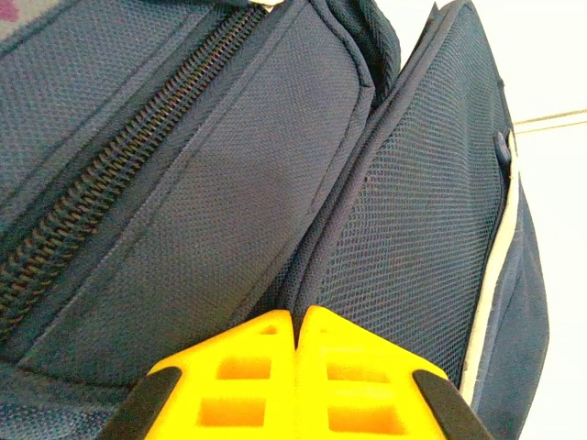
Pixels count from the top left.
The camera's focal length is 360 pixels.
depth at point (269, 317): 85 millimetres
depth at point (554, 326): 591 millimetres
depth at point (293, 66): 102 millimetres
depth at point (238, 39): 97 millimetres
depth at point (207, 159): 83 millimetres
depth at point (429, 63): 139 millimetres
